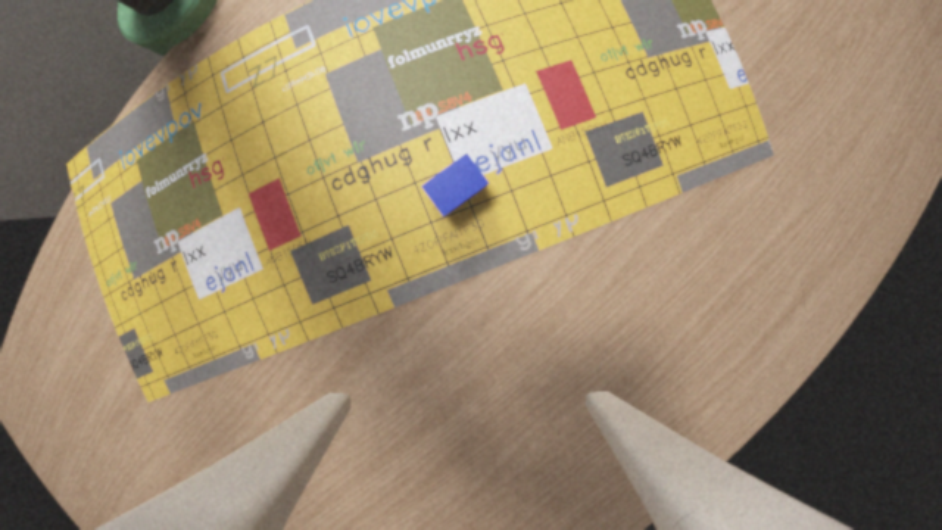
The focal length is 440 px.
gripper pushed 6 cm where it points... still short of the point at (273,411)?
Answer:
Yes
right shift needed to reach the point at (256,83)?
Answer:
No
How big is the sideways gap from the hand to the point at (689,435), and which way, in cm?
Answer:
15.9 cm right
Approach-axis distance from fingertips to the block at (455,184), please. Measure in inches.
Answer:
Around 3.7 in
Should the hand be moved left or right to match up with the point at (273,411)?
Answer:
Left
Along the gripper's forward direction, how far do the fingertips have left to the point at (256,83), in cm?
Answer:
Around 12.4 cm
